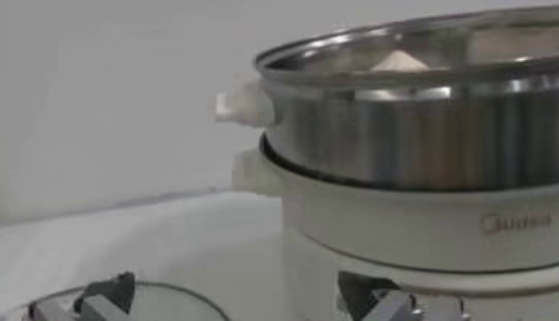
1. Which one's nearer, point (210, 252) or point (368, 189)?
point (368, 189)
2. Which one's nearer, point (196, 85) or the steamer at (468, 121)?
steamer at (468, 121)
3. Which one's nearer, point (53, 87) or point (409, 39)?
point (409, 39)
4. Please tell me the depth of point (334, 297) as seen from the camera. Report lengths in mm. Roughly is fine. Just the number.
379
5. I want to know how far point (263, 159) is from the camera. Report lengths in mm. Roughly is fine. Just the number.
407
6. Estimate the true distance between the steamer at (468, 121) and point (368, 189). Report lengths in mm. Roughly is fine. Just the number.
70
7. How distant is point (53, 87) from point (196, 85) (mm)? Roughly is fine. Just the number.
199
